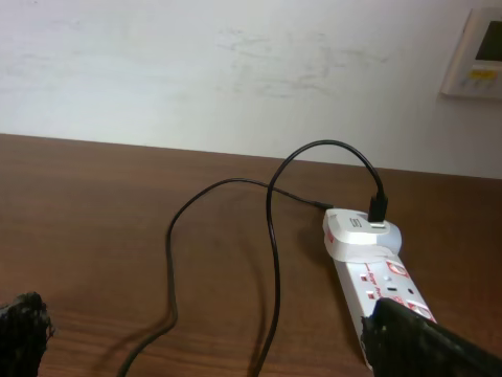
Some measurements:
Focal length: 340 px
Q: How far in the gripper's pointing direction does the white adapter at (363,244) lie beyond the fingertips?
A: 21.1 centimeters
Q: How far left/right must the TCP travel to sit in line with the white adapter at (363,244)?
A: right by 15.0 centimeters
